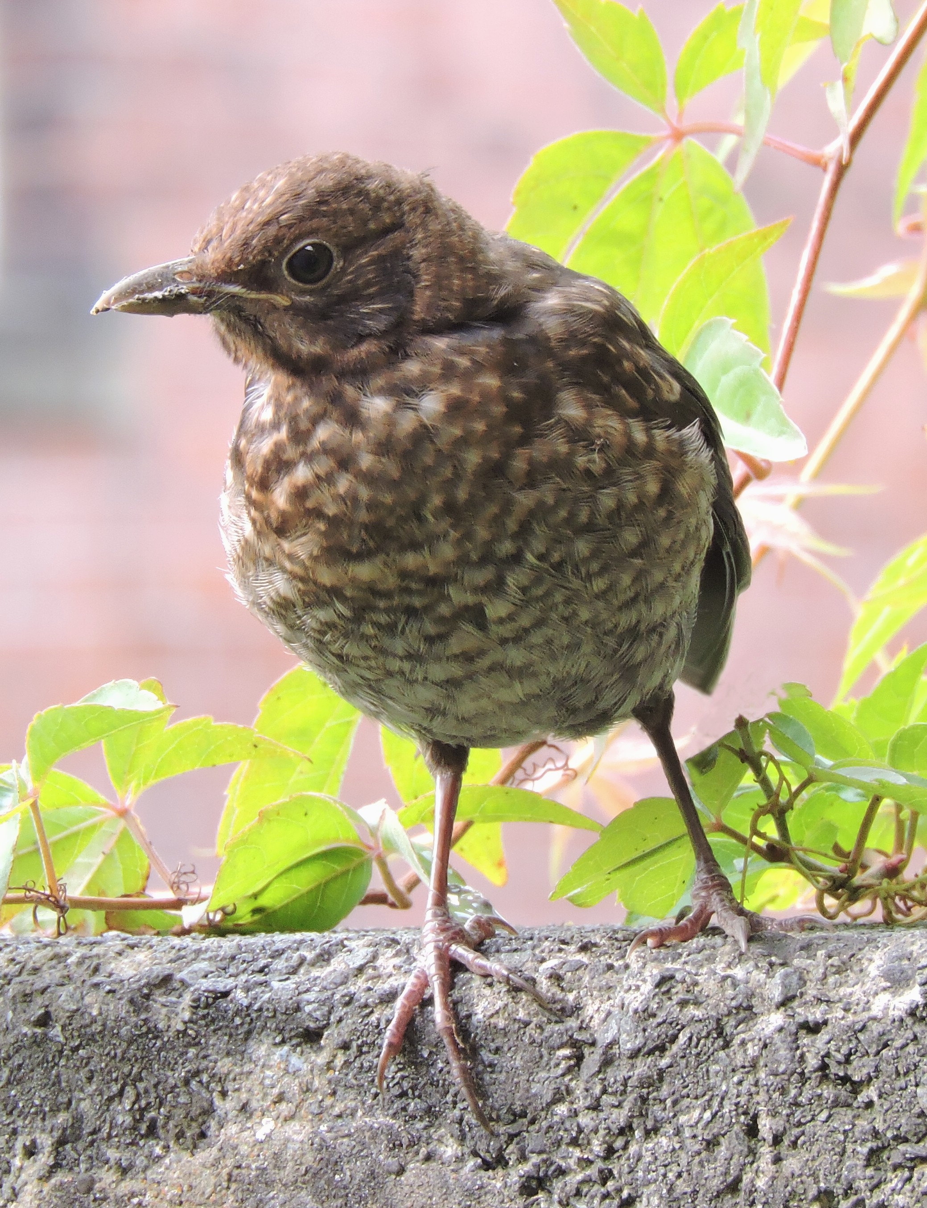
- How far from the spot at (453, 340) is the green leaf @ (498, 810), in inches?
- 3.2 in
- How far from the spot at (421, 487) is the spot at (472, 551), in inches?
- 0.5 in
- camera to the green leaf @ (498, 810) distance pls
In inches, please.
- 12.5 in
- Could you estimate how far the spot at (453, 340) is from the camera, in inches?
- 11.7 in
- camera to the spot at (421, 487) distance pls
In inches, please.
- 11.3 in
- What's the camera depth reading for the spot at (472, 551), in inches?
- 11.3 in
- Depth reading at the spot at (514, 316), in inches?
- 11.9 in
